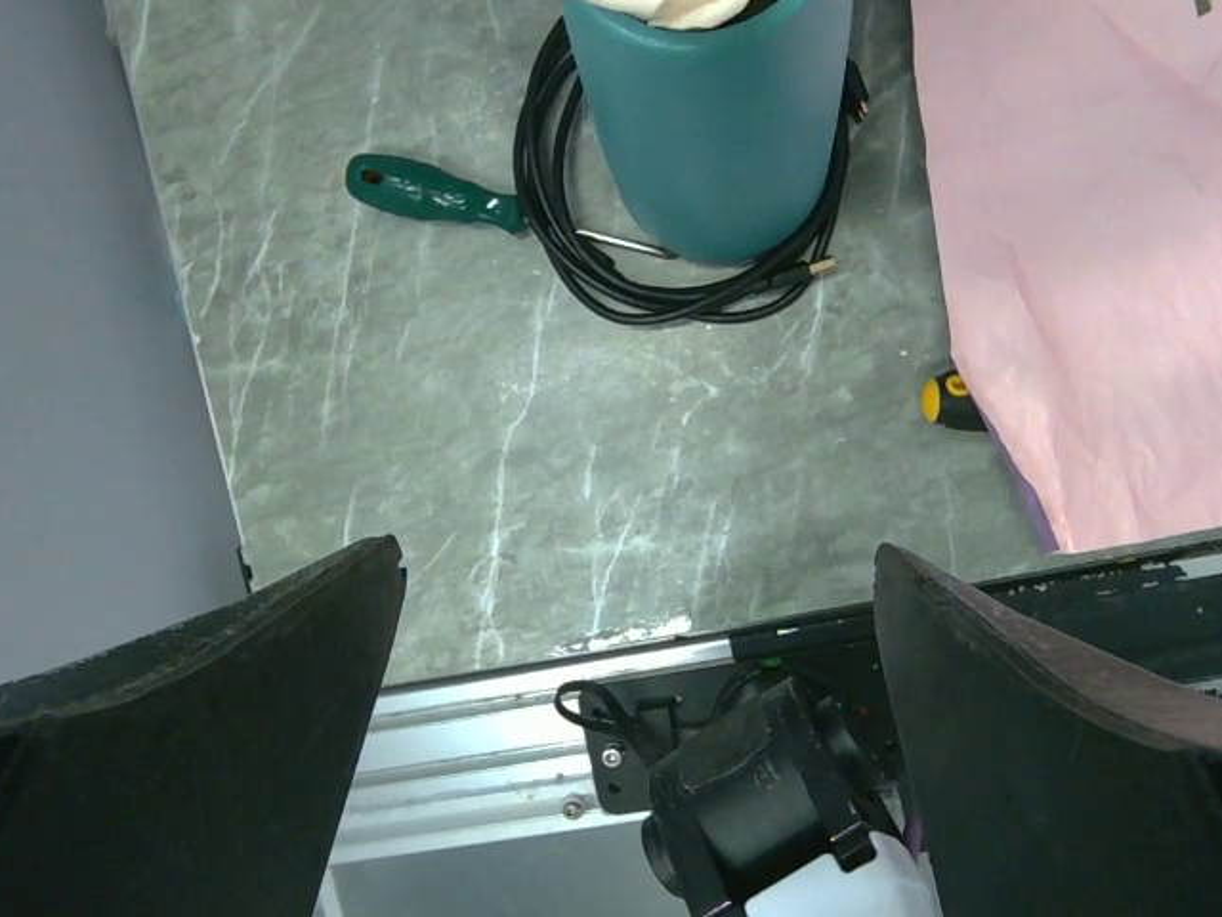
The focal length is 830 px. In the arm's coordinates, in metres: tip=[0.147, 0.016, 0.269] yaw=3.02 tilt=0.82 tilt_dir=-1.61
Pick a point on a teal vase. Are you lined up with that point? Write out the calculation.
Teal vase: pixel (713, 104)
Spot straight below the gripper: (702, 464)
Offset right in the picture ≈ 0.010 m
Offset up in the picture ≈ 0.106 m
Picture right, in the arm's axes = (cos(yaw), sin(yaw)) = (cos(3.02), sin(3.02)) = (-0.993, 0.121)
Picture up, in the arm's axes = (-sin(yaw), cos(yaw)) = (-0.121, -0.993)
Move = offset right · picture right + offset up · picture up = 0.010 · (-0.993, 0.121) + 0.106 · (-0.121, -0.993) = (-0.023, -0.104) m
Goal = tip + move = (0.147, 0.016) + (-0.023, -0.104) = (0.124, -0.088) m
Distance to move = √((-0.023)² + (-0.104)²) = 0.107 m
Lined up (within 0.02 m)? 0.107 ≥ 0.02, so no
